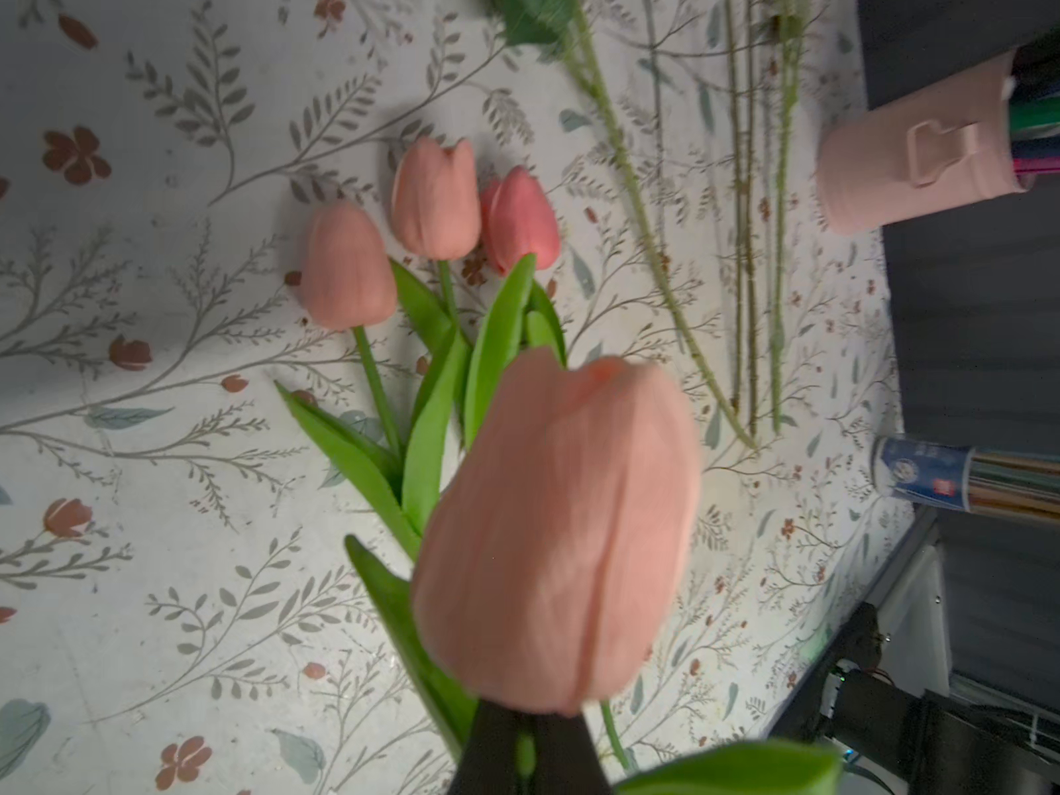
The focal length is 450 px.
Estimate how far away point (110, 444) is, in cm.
14.9
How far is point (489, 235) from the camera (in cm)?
19.9
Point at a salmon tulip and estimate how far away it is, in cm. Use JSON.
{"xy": [434, 189], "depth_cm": 16.9}
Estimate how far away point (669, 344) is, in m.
0.295
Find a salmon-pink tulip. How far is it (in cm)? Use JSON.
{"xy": [346, 285], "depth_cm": 15.3}
